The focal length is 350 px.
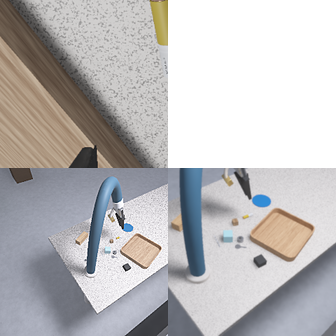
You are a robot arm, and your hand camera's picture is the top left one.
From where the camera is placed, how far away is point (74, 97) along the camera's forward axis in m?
0.240

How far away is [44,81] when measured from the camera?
22.2 centimetres

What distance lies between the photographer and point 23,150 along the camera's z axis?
11.47 inches

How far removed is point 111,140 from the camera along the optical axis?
254mm

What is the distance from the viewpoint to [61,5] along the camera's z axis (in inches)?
8.69

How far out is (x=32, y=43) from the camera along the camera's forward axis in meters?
0.229

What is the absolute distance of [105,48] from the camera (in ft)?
0.749
